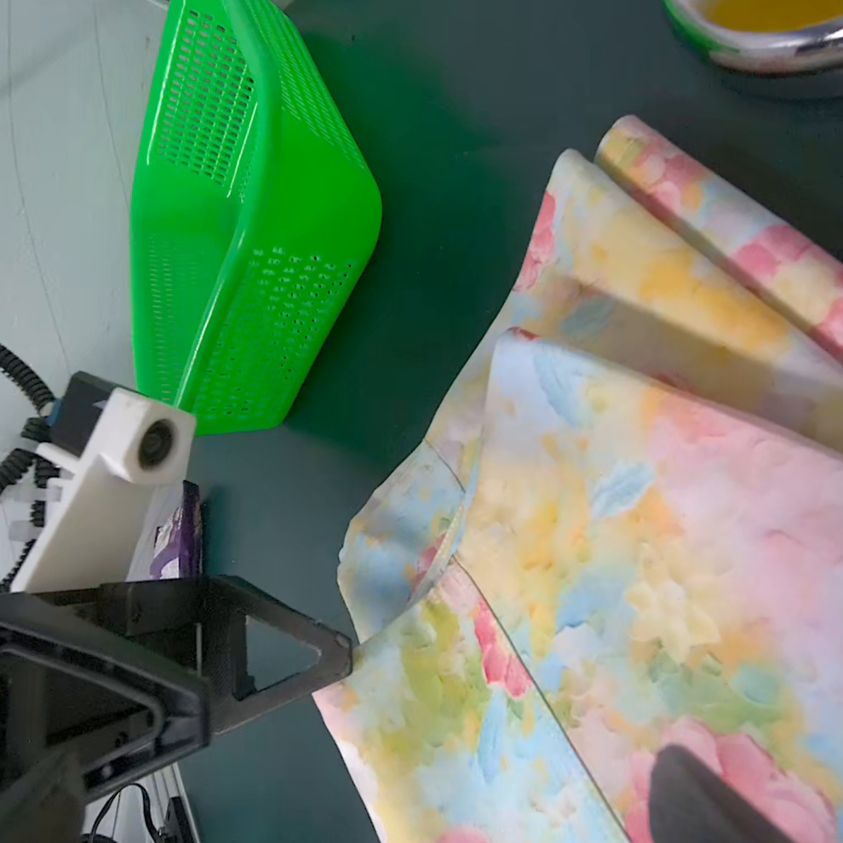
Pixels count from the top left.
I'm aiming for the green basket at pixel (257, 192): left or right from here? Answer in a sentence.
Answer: To center on the green basket at pixel (257, 192), the arm must translate left.
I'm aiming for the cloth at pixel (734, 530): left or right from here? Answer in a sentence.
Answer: To center on the cloth at pixel (734, 530), the arm must translate right.
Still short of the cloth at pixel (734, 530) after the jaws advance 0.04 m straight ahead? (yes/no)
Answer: yes
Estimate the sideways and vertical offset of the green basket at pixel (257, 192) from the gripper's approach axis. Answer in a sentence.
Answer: The alignment correction needed for the green basket at pixel (257, 192) in the gripper's frame is 4.5 cm left and 7.4 cm up.
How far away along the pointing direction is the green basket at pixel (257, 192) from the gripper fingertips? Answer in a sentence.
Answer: For the fingertips to be even with the green basket at pixel (257, 192), the arm must advance 24.9 cm.
